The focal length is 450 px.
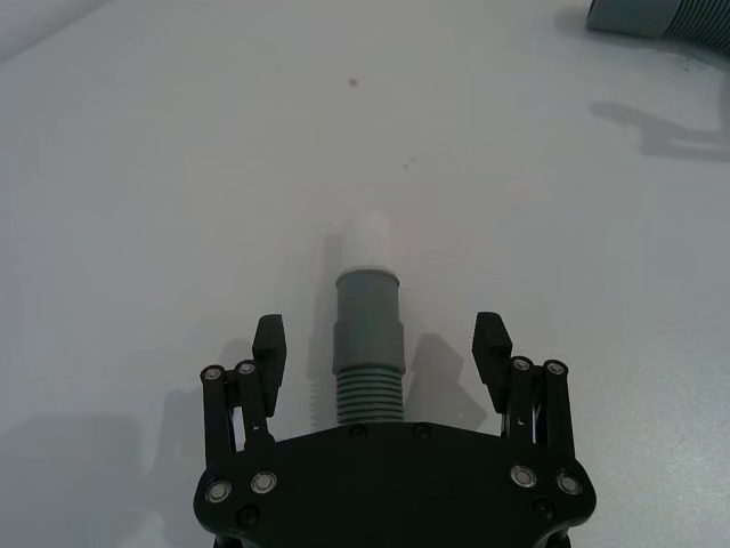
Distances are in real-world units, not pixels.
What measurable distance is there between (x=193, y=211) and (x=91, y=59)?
0.477ft

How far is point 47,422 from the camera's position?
0.584 ft

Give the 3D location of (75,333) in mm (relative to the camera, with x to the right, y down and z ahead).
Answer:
(-126, 25, 195)

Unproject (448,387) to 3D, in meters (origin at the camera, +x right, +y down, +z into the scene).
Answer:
(0.034, 0.045, 0.181)

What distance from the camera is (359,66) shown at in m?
0.268

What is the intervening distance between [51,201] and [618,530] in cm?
28.6

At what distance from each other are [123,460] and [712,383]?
230 millimetres

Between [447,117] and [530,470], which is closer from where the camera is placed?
[530,470]

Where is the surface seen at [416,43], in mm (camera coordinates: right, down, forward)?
(33, -144, 277)

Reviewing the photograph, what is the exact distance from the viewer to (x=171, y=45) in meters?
0.282

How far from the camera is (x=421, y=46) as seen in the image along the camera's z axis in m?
0.276

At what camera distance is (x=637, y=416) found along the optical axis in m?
0.171

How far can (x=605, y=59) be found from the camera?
10.08 inches

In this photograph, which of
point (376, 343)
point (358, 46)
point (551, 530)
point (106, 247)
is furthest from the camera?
point (358, 46)

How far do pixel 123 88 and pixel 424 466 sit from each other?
0.274m

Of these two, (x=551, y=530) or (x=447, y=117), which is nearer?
(x=551, y=530)

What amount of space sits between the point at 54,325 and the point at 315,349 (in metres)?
0.117

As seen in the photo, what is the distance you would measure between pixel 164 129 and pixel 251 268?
105mm

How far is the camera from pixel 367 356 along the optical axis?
156 millimetres

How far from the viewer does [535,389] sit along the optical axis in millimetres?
140

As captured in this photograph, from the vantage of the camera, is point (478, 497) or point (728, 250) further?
point (728, 250)

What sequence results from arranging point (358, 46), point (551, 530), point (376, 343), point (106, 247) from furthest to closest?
point (358, 46), point (106, 247), point (376, 343), point (551, 530)

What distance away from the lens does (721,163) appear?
0.217 metres
